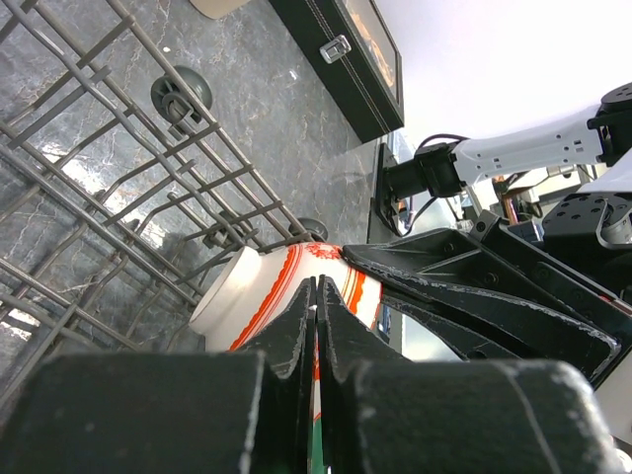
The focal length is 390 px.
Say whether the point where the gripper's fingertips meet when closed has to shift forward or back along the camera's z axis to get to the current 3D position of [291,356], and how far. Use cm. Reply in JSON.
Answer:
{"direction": "back", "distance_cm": 7.2}

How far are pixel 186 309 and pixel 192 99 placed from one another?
5.75 inches

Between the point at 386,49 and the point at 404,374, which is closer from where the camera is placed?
the point at 404,374

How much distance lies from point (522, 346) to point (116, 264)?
23.1cm

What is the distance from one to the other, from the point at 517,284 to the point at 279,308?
12.0 cm

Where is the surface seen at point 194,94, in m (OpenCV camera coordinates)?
(-0.064, -0.072, 0.193)

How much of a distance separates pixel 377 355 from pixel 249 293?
0.111 m

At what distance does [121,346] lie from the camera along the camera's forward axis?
0.225 m

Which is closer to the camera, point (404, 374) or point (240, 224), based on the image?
point (404, 374)

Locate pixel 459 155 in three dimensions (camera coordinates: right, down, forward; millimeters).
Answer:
(213, -128, 596)

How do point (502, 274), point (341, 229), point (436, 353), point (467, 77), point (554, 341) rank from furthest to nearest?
1. point (467, 77)
2. point (436, 353)
3. point (341, 229)
4. point (502, 274)
5. point (554, 341)

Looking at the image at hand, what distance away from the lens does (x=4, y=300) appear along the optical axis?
178 millimetres

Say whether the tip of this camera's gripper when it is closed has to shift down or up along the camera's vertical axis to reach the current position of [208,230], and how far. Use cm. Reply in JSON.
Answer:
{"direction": "up", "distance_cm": 2.4}

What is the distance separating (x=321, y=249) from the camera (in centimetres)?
19.0

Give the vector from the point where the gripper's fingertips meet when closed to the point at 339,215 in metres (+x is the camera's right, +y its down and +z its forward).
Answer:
(0.025, -0.049, 0.372)

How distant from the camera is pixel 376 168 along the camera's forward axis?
71.2cm

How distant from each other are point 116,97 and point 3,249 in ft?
0.434

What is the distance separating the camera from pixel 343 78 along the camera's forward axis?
0.593m

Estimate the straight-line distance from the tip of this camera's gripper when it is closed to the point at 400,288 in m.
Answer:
0.052

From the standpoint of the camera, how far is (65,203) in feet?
0.702

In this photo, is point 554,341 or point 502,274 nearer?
point 554,341

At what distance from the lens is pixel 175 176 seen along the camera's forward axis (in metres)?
0.212

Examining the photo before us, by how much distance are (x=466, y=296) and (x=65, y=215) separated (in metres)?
0.221

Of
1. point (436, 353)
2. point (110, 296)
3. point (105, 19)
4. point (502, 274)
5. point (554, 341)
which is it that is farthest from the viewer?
point (436, 353)

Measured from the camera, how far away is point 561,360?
17.0cm

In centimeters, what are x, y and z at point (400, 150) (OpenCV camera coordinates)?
(17.4, -19.5, 85.8)

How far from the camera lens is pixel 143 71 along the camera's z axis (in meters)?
0.298
